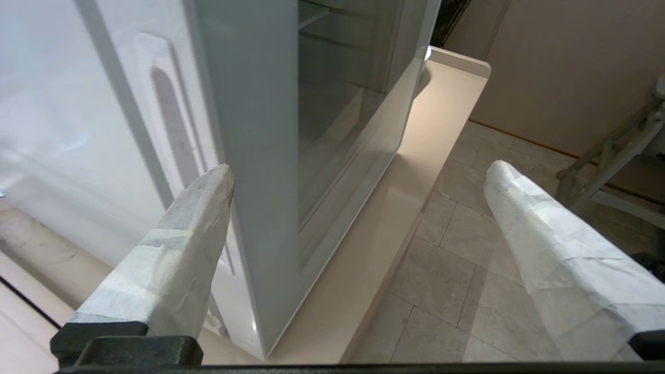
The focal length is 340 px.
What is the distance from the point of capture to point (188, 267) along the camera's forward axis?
9.2 centimetres

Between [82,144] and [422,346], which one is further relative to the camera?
[422,346]

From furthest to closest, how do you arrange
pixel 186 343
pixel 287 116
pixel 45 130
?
pixel 45 130, pixel 287 116, pixel 186 343

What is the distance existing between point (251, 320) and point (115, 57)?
7.57 inches

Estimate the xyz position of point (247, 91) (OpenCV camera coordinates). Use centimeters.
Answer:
(-3.5, -4.1, 13.6)

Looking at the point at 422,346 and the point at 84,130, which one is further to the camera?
the point at 422,346

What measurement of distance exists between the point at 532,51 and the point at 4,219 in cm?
220.3

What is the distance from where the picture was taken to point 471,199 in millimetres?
1776

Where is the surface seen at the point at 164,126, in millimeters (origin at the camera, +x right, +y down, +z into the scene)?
(-69, -26, 136)

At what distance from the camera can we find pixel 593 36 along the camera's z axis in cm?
164.4

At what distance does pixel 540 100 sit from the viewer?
6.393 feet

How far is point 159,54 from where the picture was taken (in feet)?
0.372

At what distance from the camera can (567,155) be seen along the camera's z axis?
205.8 cm

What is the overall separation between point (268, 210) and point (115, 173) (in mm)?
92

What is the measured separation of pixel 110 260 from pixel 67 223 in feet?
0.185

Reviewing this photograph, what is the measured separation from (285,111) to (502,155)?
213.5 cm

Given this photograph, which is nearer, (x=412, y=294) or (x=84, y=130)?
(x=84, y=130)

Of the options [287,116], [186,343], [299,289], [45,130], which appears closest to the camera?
[186,343]

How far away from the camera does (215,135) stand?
127 millimetres

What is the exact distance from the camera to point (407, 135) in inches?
24.27

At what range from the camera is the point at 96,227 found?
29.4 centimetres

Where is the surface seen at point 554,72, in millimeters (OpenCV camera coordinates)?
(1201, -648, 1828)

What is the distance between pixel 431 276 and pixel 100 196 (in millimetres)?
1392
